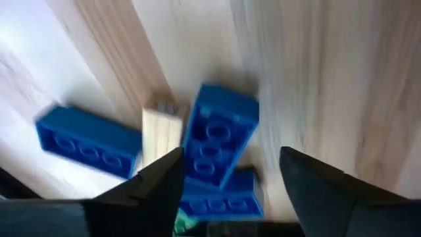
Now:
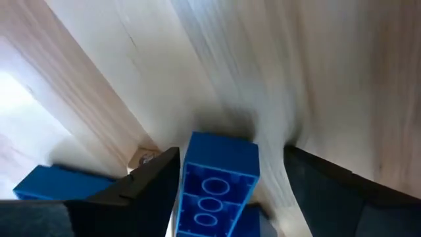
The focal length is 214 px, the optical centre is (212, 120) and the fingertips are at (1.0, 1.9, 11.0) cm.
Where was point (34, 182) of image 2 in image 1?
[54, 118]
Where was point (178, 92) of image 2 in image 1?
[207, 50]
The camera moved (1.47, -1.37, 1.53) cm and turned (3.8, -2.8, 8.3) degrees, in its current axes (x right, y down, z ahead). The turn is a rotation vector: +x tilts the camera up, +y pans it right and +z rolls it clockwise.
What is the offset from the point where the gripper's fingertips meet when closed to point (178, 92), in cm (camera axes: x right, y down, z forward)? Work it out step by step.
Same point in image 1: (207, 50)
Lens distortion: small
With the camera's turn undone = (207, 50) rotated by (-3.8, 2.8, -8.3) degrees = (209, 66)
Parallax in x = 209 − 178 = 31 px
Pixels from centre = 209 − 212 = -3 px
Depth = (focal length × move right − pixels from centre × move ahead) ÷ parallax = (214 × 1.47 − (-3) × 1.53) ÷ 31 = (314.58 − (-4.59)) ÷ 31 = 319.17 ÷ 31 = 10.3 cm
Right of the camera = (x − centre x) × depth ÷ focal length = (178 − 212) × 10.3 ÷ 214 = -1.6 cm
Down from the camera = (y − centre y) × depth ÷ focal length = (92 − 120) × 10.3 ÷ 214 = -1.3 cm
From the fingertips = (right, down, depth) − fingertips = (-1.6, -1.3, 10.3) − (1.0, 1.9, 11.0) = (-2.6, -3.2, -0.7) cm
If I closed now, would that point be between the fingertips? no
